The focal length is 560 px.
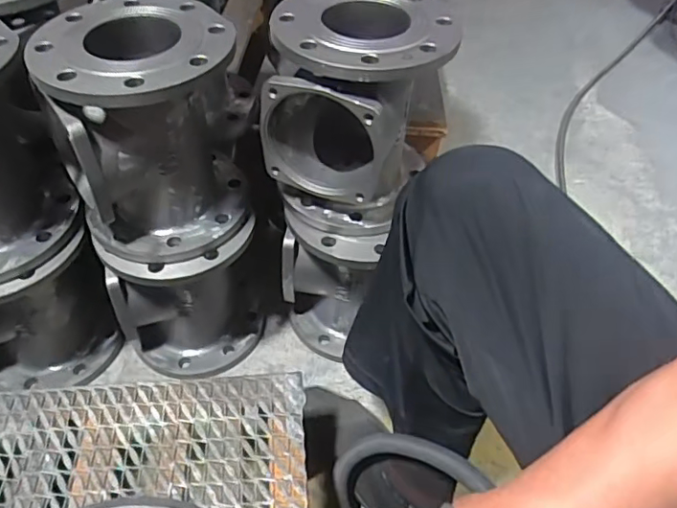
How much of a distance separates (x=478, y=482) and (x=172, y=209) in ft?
1.485

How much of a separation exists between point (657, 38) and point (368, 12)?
1.507 m

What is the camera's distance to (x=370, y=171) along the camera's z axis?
0.677 meters

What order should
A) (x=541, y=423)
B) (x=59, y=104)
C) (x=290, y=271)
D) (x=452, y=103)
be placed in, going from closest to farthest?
(x=541, y=423) → (x=59, y=104) → (x=290, y=271) → (x=452, y=103)

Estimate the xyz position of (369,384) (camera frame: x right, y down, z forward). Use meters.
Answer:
(0.036, 0.158, 0.704)

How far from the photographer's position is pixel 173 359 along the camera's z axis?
0.865m

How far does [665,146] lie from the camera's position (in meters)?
1.326

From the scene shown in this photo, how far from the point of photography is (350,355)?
2.351 feet

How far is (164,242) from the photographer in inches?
27.11

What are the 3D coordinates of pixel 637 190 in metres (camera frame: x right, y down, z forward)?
(0.637, -0.141, 1.212)

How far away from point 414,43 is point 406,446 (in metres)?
0.431

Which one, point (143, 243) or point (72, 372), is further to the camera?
point (72, 372)

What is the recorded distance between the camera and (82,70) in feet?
1.708

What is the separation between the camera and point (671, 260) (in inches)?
42.65

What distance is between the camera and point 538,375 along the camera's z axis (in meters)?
0.475

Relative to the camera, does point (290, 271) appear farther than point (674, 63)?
No

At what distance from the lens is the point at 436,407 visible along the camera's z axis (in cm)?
57.1

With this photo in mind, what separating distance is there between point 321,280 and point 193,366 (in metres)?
0.241

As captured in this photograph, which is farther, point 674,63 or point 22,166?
point 674,63

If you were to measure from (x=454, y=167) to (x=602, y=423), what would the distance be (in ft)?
0.733

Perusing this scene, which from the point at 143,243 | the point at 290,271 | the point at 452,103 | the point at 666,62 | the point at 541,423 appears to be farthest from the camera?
the point at 666,62

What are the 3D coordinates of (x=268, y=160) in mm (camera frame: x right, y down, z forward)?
(-90, -121, 698)

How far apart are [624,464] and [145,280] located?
53.6cm
